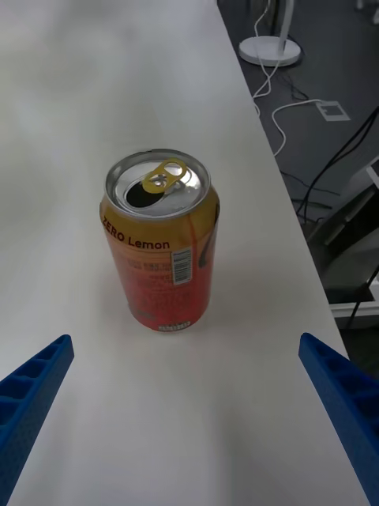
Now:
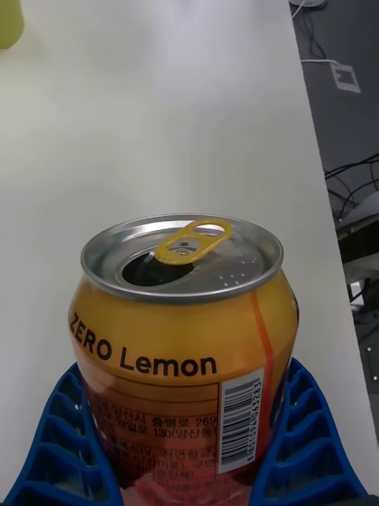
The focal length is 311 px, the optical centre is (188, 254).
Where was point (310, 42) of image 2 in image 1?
[291, 90]
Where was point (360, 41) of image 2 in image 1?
[339, 81]
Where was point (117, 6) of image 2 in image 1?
[62, 54]
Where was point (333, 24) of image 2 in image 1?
[310, 74]
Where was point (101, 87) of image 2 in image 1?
[38, 106]
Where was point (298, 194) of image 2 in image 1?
[235, 154]
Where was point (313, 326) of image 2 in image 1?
[257, 273]
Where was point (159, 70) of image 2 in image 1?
[95, 86]
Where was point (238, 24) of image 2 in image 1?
[173, 45]
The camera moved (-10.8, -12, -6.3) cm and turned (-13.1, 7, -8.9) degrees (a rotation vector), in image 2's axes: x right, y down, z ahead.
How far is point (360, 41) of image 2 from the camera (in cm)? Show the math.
Match in image 1: (339, 81)
Lens distortion: small
Corrected for the turn = (339, 81) rotated by (13.1, -7, 8.9) degrees = (347, 15)
Parallax in y = 15 − 41 = -26 px
Pixels from centre = 15 − 254 = -239 px
Depth = (focal length × move down − pixels from centre × move ahead) ÷ parallax = (311 × (-12) − (-239) × (-6.3)) ÷ (-26) = (-3732 − 1505.7) ÷ (-26) = -5237.7 ÷ (-26) = 201.4 cm
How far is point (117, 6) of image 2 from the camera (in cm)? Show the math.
Match in image 1: (62, 54)
Lens distortion: small
Corrected for the turn = (62, 54) rotated by (13.1, -7, 8.9) degrees = (30, -112)
Parallax in y = -112 − 6 = -118 px
Pixels from centre = -112 − 254 = -366 px
Depth = (focal length × move down − pixels from centre × move ahead) ÷ parallax = (311 × (-12) − (-366) × (-6.3)) ÷ (-118) = (-3732 − 2305.8) ÷ (-118) = -6037.8 ÷ (-118) = 51.2 cm
